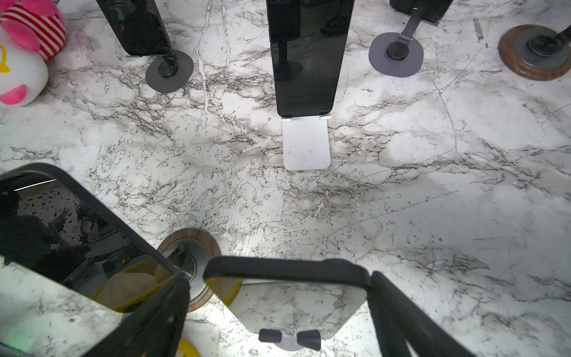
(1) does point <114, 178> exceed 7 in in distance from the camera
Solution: yep
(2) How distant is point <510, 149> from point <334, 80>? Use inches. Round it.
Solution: approximately 10 in
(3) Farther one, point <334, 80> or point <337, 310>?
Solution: point <334, 80>
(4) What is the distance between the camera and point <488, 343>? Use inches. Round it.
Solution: approximately 8 in
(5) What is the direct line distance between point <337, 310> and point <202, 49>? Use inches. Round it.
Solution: approximately 16 in
